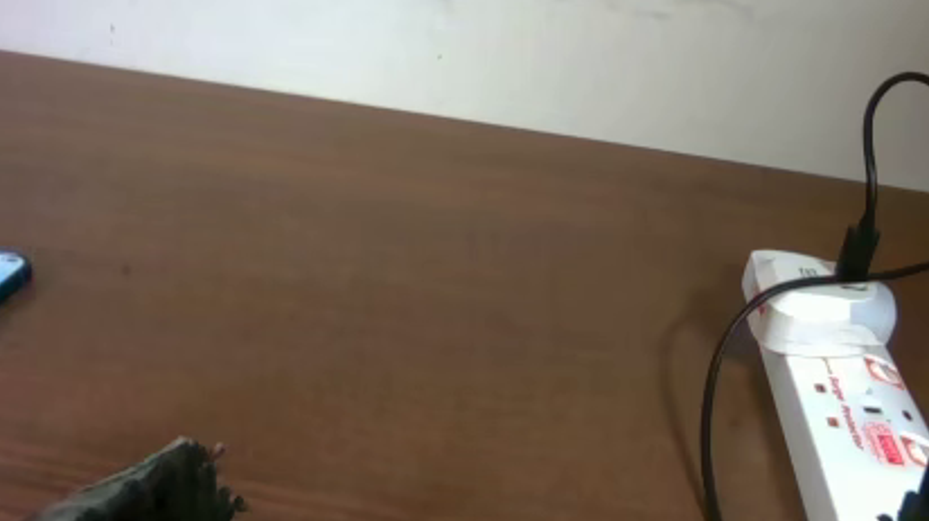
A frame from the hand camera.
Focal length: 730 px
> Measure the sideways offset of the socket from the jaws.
From here, 12.1cm right.
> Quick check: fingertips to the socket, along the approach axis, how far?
18.2cm ahead.
